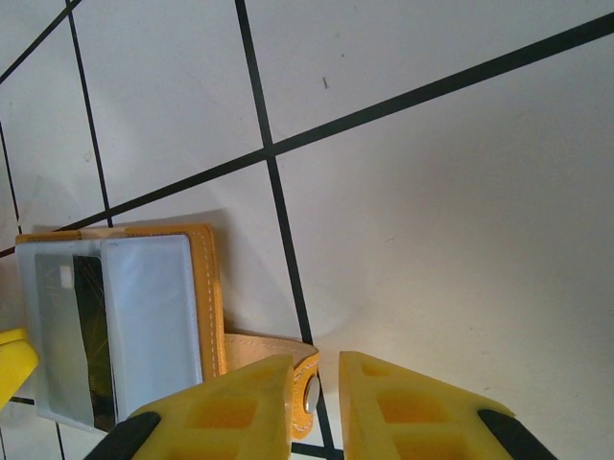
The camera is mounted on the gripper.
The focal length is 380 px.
Prompt: Next, the distance between pixel [584, 406] and pixel [481, 54].
(a) 169 millimeters
(b) 41 millimeters
(c) 345 millimeters
(d) 83 millimeters
Response: (d) 83 millimeters

Prompt: How much is the distance from pixel [380, 84] to pixel [232, 80]?
(a) 26 millimeters
(b) 54 millimeters
(c) 6 millimeters
(d) 13 millimeters
Response: (b) 54 millimeters

Prompt: Give me the range from the camera to pixel [444, 279].
(a) 55 millimeters
(b) 31 millimeters
(c) 97 millimeters
Response: (c) 97 millimeters

Prompt: What distance separates pixel [490, 274] from the camera?
(a) 55 millimeters
(b) 91 millimeters
Response: (b) 91 millimeters

